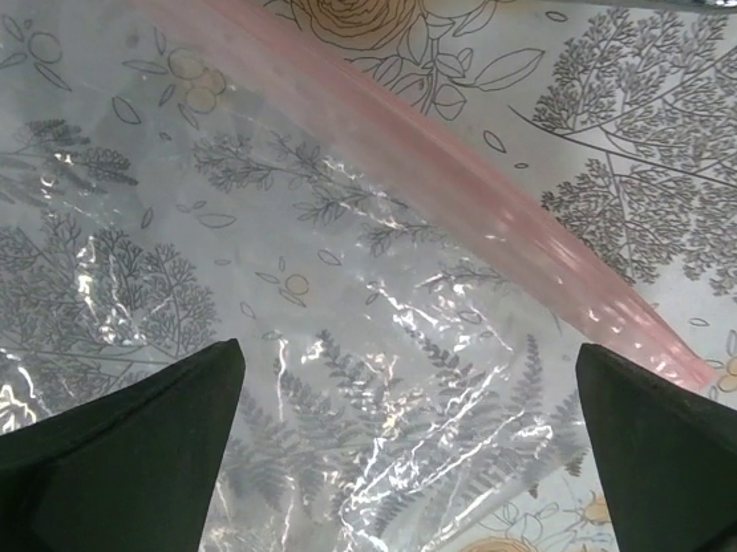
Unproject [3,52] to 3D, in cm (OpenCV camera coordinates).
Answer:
(-9.8, -6.0, 16.2)

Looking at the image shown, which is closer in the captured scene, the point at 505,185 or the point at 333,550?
the point at 505,185

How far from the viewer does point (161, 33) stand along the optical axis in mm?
158

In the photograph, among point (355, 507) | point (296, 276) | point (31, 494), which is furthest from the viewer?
point (355, 507)

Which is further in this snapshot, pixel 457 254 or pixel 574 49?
pixel 457 254

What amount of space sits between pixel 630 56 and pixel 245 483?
0.660 feet

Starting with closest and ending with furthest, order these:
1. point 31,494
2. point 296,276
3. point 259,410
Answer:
point 31,494 → point 296,276 → point 259,410

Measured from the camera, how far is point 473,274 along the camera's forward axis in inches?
7.32

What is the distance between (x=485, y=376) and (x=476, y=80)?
0.334 feet

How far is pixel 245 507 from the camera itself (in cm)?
23.2

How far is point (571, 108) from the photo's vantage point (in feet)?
0.533

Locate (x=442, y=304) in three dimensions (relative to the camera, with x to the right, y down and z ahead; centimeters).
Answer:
(2.5, 1.0, 19.1)

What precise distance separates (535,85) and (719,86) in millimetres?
55

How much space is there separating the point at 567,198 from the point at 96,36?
5.57 inches

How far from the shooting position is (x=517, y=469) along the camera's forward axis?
222 millimetres

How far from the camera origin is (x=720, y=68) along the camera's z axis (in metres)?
0.156

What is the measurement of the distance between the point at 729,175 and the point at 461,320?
9.7 cm

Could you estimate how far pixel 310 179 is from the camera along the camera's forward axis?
0.174 meters

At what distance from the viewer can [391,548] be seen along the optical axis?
24.1 cm

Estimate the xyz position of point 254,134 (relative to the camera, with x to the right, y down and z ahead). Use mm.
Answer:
(-33, -41, 169)

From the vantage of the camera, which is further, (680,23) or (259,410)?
(259,410)

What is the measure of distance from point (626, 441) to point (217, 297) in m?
0.133

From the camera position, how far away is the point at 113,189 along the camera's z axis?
0.177 meters
